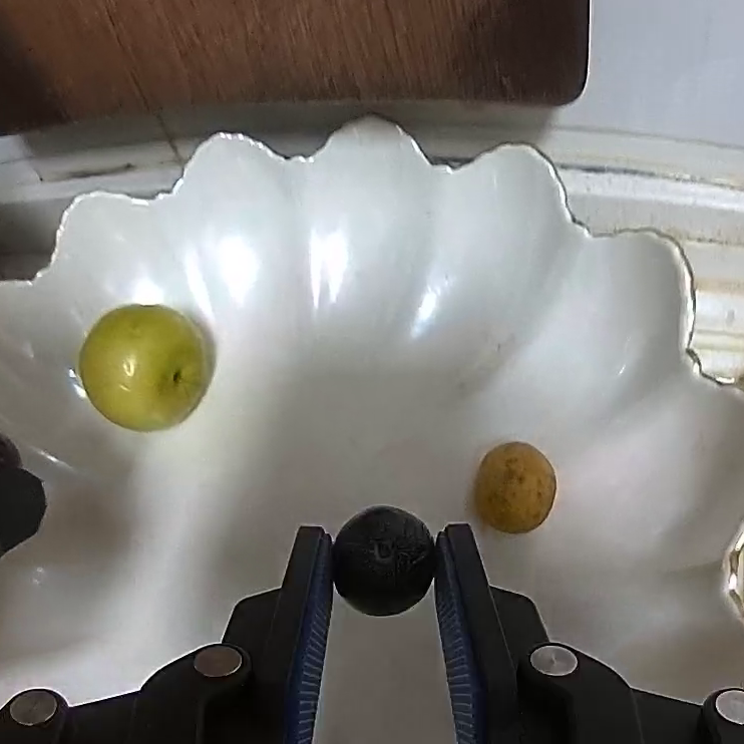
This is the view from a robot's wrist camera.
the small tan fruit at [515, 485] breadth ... 2.5 centimetres
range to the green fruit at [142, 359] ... 20.4 centimetres
